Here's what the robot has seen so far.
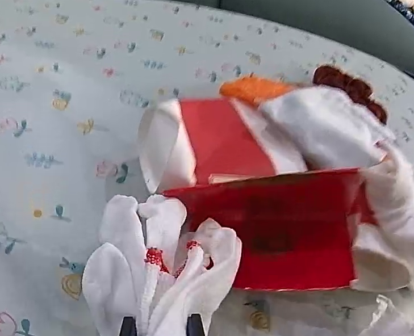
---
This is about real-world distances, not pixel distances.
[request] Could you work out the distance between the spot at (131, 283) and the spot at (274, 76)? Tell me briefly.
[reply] It's about 10.6 inches.
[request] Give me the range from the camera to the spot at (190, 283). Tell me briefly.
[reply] The spot at (190, 283) sits about 4.5 inches away.
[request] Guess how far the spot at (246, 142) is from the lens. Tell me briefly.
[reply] Close to 8.1 inches.
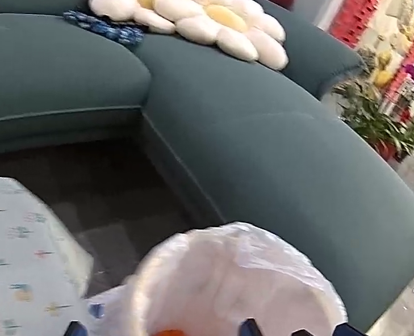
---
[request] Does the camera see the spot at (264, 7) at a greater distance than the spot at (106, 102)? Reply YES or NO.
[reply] YES.
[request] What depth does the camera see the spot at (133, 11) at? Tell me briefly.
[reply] Its depth is about 45.8 inches.
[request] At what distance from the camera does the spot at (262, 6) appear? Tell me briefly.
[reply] 60.5 inches.
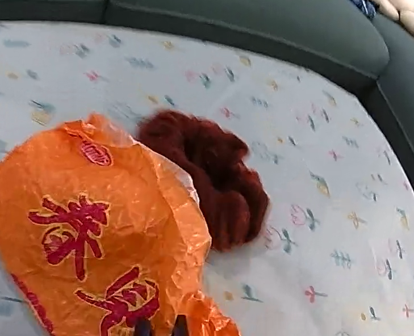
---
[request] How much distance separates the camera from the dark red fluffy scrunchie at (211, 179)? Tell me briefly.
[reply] The depth is 7.4 inches.
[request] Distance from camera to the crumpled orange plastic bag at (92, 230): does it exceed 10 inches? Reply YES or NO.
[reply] NO.
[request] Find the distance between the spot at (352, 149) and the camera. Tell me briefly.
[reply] It's 11.9 inches away.
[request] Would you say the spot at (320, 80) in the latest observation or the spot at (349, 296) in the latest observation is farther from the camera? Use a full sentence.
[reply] I'd go with the spot at (320, 80) in the latest observation.
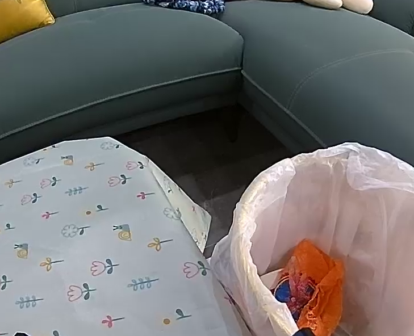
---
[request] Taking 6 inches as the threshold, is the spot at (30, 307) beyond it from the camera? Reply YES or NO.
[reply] YES.
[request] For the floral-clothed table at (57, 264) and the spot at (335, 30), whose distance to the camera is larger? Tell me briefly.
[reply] It would be the spot at (335, 30).
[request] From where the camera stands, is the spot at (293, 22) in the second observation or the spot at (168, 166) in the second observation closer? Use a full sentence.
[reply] The spot at (168, 166) in the second observation is nearer the lens.
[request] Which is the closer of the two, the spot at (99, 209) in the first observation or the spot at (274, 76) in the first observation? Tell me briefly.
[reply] The spot at (99, 209) in the first observation sits closer.
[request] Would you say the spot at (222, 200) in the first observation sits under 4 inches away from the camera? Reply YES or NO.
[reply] NO.
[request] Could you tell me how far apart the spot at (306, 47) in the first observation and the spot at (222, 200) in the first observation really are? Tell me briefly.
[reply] Somewhere around 12.5 inches.
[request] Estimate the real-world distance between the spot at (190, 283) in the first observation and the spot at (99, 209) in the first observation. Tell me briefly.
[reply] It comes to 3.6 inches.
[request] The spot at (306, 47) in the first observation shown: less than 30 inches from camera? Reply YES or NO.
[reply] YES.
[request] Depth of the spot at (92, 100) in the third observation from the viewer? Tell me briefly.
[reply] It's about 8.5 inches away.
